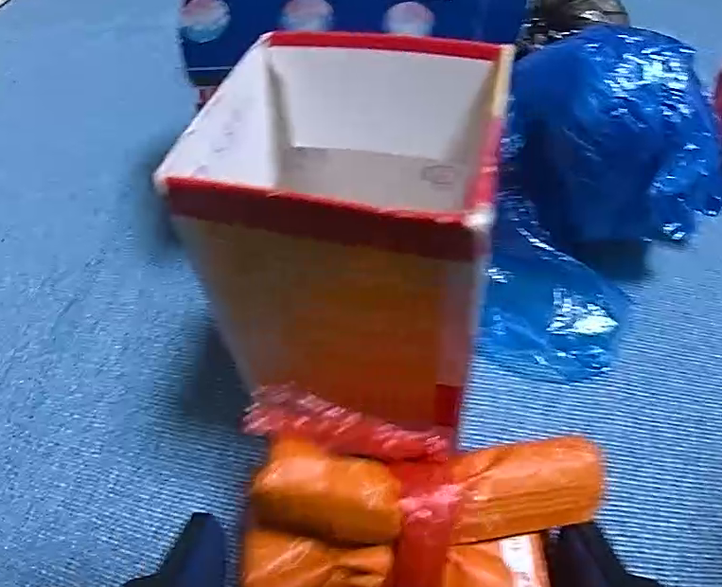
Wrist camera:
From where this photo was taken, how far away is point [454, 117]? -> It's roughly 0.102 metres from the lens.
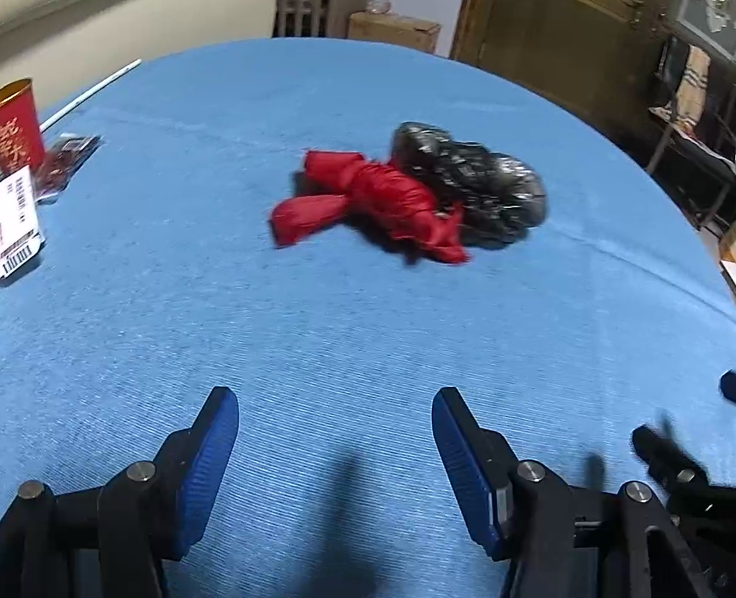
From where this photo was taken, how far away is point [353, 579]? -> It's roughly 0.127 metres from the lens.
